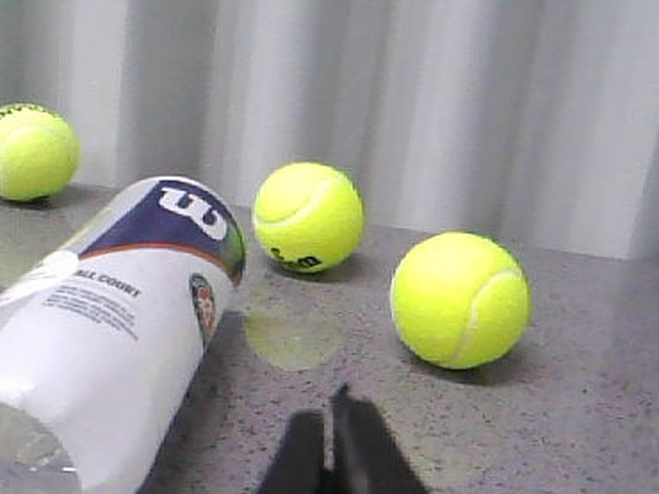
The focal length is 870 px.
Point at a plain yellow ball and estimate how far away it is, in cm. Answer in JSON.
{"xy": [460, 291], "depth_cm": 40.3}
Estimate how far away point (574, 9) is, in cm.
64.0
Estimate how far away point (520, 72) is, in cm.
65.7
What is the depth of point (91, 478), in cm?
23.8
